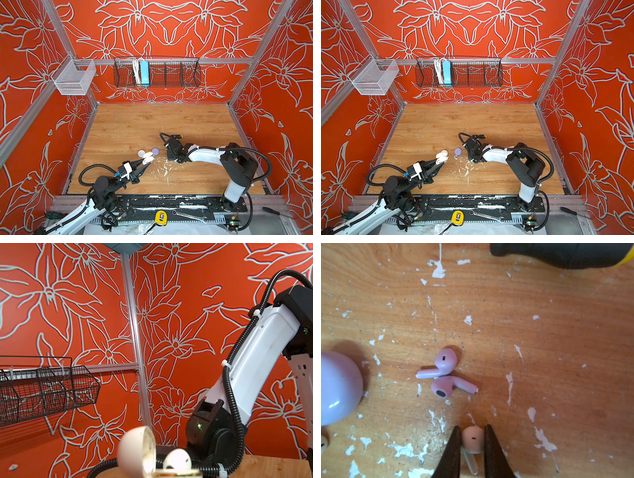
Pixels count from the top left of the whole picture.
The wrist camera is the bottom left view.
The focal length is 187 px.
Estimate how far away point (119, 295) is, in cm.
94.5
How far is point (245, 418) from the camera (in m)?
0.270
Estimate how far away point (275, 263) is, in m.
0.658
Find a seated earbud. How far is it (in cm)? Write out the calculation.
Position in the image: (177, 460)
Edges: (165, 458), (190, 460)
Size in the image = sqrt((190 - 165)^2 + (460 - 458)^2) = 25 px
Physical size: about 1.1 cm
Distance from the camera = focal length * physical size / size in the image = 187 * 1.1 / 25 = 8.2 cm
